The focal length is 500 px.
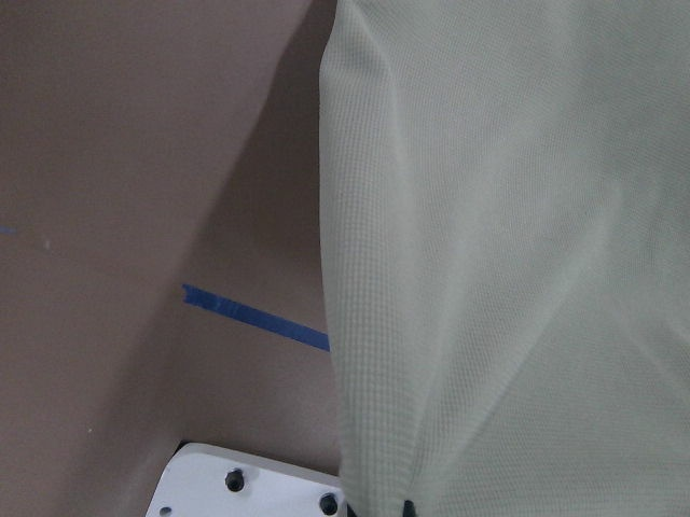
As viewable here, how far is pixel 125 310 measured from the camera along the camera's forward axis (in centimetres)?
27.3

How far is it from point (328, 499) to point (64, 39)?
29.0cm

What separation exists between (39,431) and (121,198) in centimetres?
13.5

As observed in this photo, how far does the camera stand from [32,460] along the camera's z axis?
0.895ft

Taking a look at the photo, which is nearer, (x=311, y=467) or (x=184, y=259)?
(x=184, y=259)

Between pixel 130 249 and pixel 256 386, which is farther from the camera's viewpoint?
pixel 256 386

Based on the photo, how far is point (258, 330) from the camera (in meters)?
0.291

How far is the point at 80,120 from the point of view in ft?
0.837

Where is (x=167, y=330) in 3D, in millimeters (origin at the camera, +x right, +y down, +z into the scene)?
(-99, 38, 279)

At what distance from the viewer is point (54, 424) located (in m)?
0.273

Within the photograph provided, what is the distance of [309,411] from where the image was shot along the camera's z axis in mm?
305

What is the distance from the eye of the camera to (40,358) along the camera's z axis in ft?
0.877

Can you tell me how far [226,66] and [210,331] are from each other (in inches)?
5.72

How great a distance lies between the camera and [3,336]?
0.262 metres

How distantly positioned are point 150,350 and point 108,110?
0.130m

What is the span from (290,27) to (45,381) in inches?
9.14

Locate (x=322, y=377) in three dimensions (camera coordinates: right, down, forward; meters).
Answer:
(-0.014, 0.070, 0.304)

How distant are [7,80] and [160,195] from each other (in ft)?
0.294

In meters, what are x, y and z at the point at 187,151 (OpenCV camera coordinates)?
(-0.085, -0.059, 0.268)

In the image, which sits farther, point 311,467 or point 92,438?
point 311,467

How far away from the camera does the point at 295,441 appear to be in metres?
0.304
